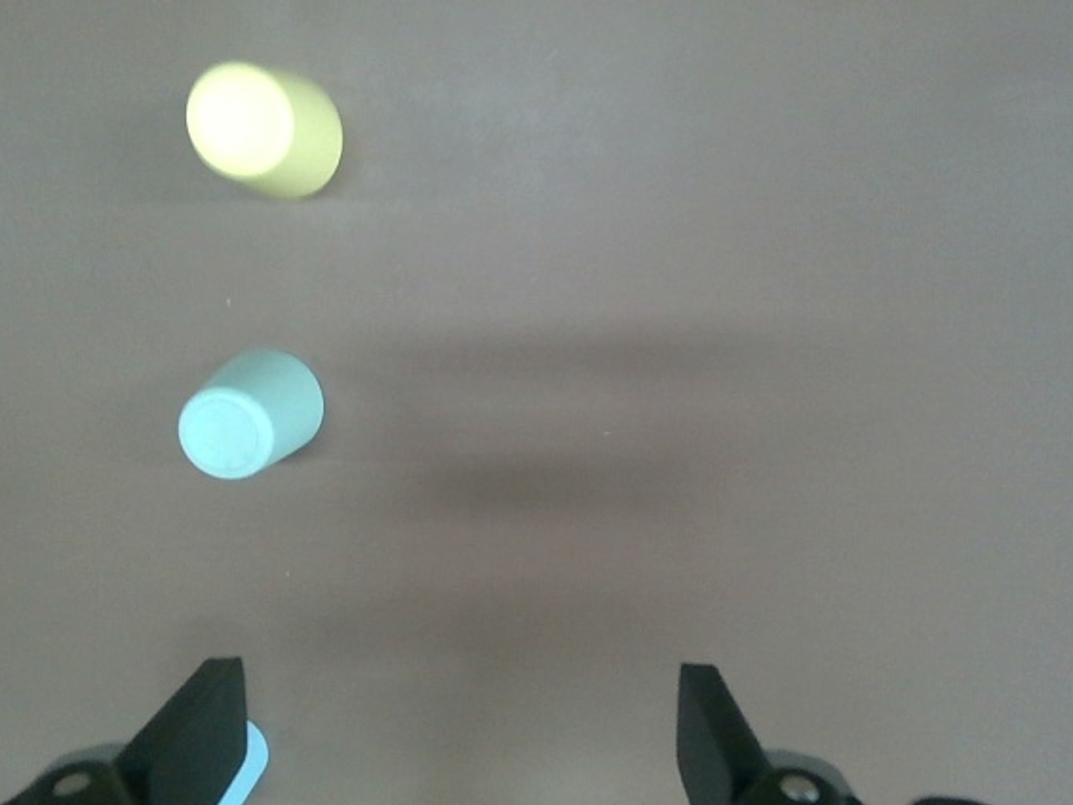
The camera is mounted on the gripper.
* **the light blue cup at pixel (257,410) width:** 63 mm
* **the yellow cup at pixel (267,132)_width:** 62 mm
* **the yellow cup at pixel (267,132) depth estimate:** 378 mm
